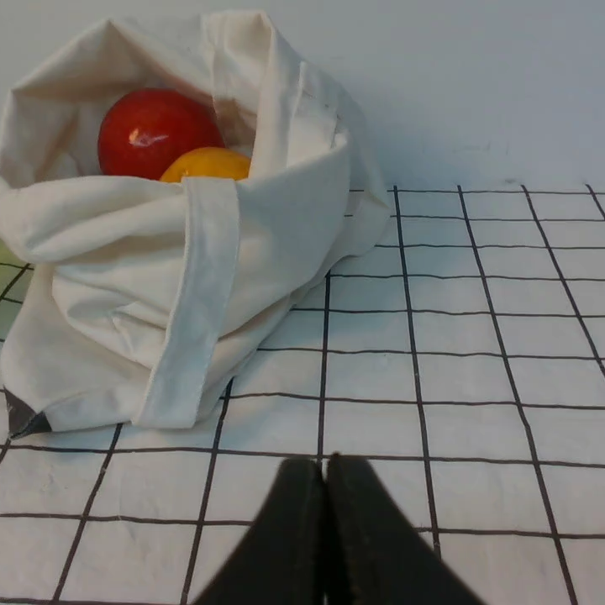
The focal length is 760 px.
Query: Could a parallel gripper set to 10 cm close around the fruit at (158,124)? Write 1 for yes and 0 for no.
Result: 1
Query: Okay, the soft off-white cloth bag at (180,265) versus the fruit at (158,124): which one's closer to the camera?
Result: The soft off-white cloth bag
